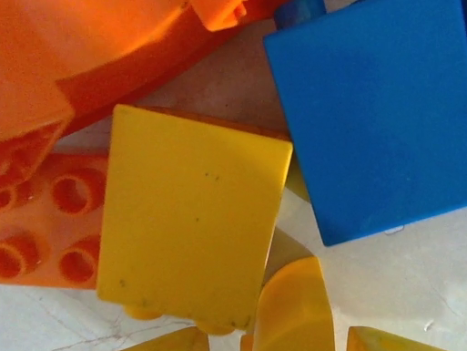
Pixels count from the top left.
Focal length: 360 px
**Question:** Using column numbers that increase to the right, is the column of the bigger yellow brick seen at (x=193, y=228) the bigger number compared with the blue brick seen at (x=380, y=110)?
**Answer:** no

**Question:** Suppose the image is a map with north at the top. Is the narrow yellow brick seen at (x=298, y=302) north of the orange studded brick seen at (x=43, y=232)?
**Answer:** no

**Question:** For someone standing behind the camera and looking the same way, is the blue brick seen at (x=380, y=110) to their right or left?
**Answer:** right

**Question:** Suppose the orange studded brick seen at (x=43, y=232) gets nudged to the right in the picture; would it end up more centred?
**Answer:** yes

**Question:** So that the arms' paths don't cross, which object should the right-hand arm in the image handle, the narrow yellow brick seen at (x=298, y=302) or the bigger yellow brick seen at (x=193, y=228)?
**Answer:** the narrow yellow brick

